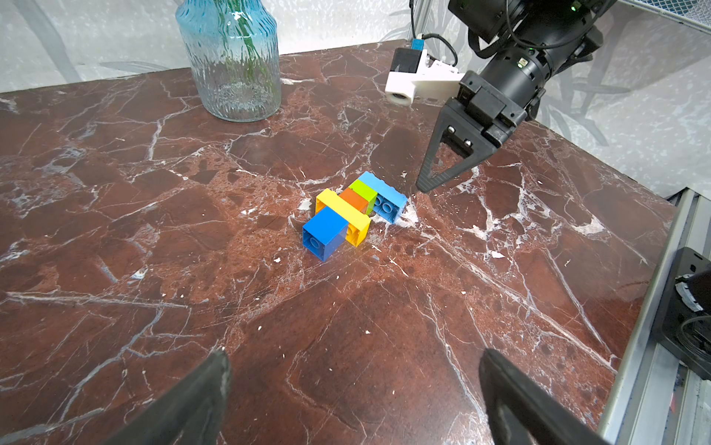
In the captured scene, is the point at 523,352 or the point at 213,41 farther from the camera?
the point at 213,41

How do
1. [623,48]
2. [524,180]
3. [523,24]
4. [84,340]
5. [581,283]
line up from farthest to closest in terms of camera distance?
[623,48]
[524,180]
[581,283]
[523,24]
[84,340]

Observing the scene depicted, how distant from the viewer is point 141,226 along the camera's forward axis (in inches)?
10.27

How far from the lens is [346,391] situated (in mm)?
205

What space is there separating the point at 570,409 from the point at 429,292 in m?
0.149

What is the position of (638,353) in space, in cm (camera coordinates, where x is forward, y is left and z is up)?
(26.6, -30.3, -13.2)

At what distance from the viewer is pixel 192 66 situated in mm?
348

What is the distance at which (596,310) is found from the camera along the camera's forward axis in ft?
0.950

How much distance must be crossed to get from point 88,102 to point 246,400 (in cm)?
44.6

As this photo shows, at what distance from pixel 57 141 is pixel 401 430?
48.4 cm

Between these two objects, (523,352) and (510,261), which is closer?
(523,352)

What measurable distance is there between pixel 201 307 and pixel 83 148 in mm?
265

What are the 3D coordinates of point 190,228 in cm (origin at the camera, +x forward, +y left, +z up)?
(26.8, 17.6, -0.8)

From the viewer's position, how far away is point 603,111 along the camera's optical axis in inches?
21.09

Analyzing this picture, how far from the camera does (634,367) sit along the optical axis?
0.841 feet

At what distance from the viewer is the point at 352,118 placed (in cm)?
44.3

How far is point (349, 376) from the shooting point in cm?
21.1

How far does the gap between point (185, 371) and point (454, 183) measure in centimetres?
37.9

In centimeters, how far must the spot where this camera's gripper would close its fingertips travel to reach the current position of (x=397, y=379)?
14.8

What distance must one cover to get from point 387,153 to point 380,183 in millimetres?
112

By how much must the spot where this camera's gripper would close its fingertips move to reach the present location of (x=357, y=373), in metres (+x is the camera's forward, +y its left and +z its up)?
(0.118, -0.003, -0.072)

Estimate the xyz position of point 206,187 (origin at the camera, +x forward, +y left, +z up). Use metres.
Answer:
(0.303, 0.180, 0.038)

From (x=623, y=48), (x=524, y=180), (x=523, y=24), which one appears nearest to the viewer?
(x=523, y=24)

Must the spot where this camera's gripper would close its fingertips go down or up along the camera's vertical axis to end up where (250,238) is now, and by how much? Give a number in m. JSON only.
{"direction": "up", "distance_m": 0.032}

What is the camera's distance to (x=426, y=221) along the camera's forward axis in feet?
1.076

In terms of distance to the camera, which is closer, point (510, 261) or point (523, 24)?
point (523, 24)

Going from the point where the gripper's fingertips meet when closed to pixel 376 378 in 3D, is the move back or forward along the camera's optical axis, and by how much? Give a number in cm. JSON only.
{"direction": "forward", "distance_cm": 11.9}
